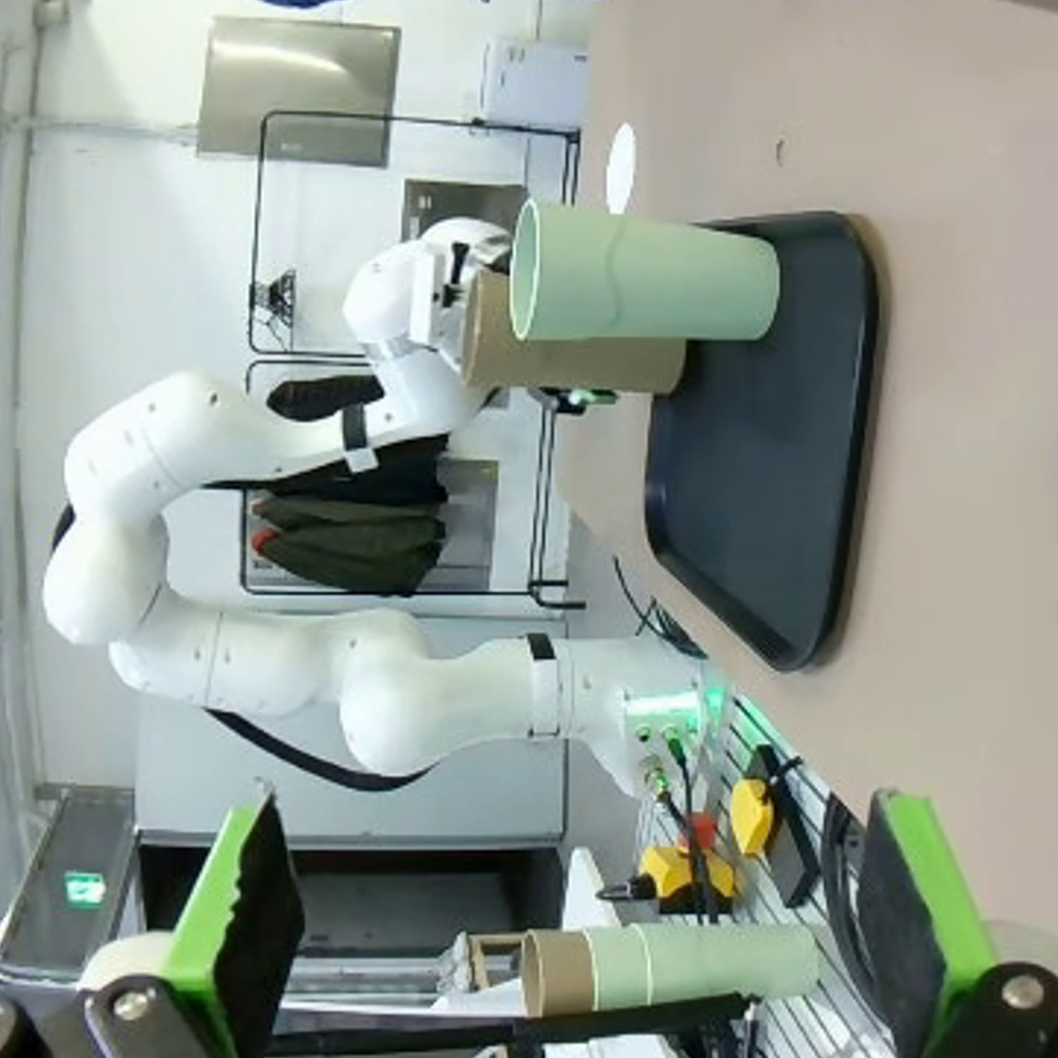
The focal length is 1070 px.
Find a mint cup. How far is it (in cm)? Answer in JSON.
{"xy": [593, 274], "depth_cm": 60.5}
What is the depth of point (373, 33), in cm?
372.6
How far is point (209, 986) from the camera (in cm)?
9.7
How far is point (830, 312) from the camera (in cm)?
56.1
